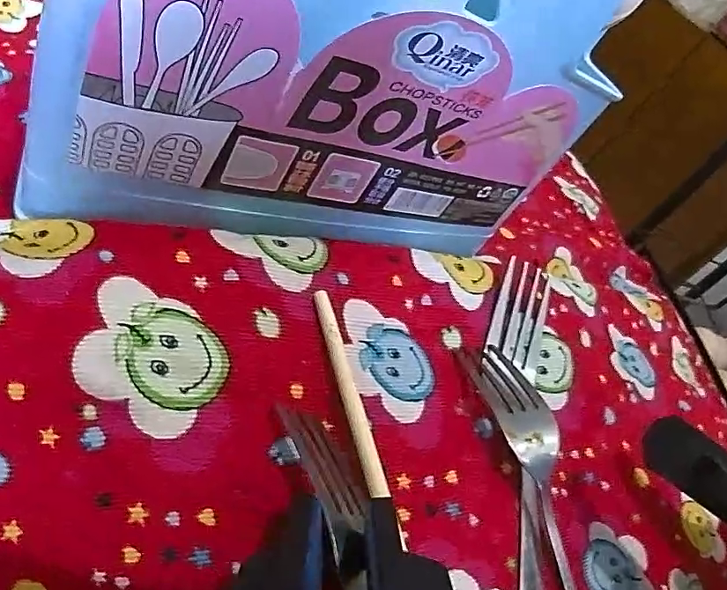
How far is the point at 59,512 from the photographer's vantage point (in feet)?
0.319

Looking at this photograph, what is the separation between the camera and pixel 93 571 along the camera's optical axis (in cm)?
9.4

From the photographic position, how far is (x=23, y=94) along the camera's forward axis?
0.593 feet

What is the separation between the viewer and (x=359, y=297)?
0.573 feet

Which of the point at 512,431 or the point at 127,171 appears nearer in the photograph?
the point at 127,171

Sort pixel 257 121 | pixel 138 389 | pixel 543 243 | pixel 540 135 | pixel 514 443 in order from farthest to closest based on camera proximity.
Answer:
pixel 543 243 → pixel 540 135 → pixel 514 443 → pixel 257 121 → pixel 138 389

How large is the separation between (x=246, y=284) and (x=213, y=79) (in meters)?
0.057

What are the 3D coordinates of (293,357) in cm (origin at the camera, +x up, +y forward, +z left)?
(-1.7, 14.8, 1.9)

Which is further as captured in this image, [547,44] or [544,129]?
[544,129]

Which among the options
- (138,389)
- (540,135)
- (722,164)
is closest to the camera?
(138,389)

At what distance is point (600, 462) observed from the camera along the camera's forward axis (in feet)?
0.627

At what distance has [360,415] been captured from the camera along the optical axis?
14.2 centimetres

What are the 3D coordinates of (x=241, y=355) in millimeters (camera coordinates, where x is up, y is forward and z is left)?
(-15, 139, 32)

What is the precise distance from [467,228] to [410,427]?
9.2cm

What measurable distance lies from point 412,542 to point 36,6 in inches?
11.89

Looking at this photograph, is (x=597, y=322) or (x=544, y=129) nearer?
(x=544, y=129)

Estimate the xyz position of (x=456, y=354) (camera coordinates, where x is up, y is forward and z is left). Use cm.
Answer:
(-2.1, 18.9, -3.3)

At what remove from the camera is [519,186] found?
204mm

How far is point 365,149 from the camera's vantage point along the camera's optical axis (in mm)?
160

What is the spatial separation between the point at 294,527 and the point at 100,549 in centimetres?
4.4

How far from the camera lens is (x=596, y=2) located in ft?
0.437

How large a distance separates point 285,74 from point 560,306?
15.6cm

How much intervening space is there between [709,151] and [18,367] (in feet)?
3.180
